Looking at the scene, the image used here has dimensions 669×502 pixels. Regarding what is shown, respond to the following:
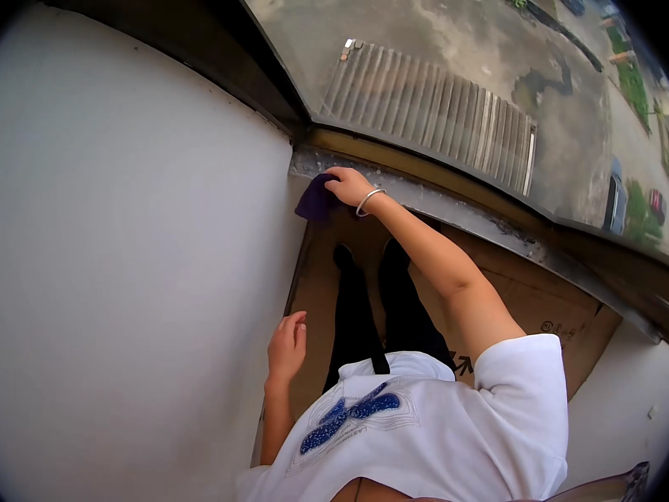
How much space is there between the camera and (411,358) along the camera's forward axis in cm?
49.4

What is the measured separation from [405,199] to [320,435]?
50.3cm

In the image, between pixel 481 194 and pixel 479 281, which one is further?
pixel 481 194

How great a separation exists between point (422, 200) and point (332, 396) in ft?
1.501

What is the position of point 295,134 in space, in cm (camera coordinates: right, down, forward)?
(-7.7, -24.0, 49.1)

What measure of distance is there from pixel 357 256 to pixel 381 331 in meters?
0.529

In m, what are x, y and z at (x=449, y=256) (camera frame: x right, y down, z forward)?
(0.168, 0.006, 0.353)

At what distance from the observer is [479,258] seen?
49.65 inches

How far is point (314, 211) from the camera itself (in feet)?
1.668

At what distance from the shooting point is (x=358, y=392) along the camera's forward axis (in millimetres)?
389

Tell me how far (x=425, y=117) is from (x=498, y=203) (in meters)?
4.436

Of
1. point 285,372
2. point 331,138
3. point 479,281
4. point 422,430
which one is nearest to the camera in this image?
point 422,430

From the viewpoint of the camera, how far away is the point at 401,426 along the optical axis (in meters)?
0.209

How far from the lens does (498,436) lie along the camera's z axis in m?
0.136

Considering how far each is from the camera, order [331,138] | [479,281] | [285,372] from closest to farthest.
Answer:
[479,281] < [285,372] < [331,138]

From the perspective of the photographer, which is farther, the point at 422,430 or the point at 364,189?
the point at 364,189

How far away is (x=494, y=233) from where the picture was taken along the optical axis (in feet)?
1.897

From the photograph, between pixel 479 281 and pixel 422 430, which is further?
pixel 479 281

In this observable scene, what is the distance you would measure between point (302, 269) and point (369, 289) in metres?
0.376

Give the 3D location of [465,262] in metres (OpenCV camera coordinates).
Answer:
(0.191, 0.014, 0.342)

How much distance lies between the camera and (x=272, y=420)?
37.1cm

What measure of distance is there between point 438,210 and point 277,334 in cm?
45.3

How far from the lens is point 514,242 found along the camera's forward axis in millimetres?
581
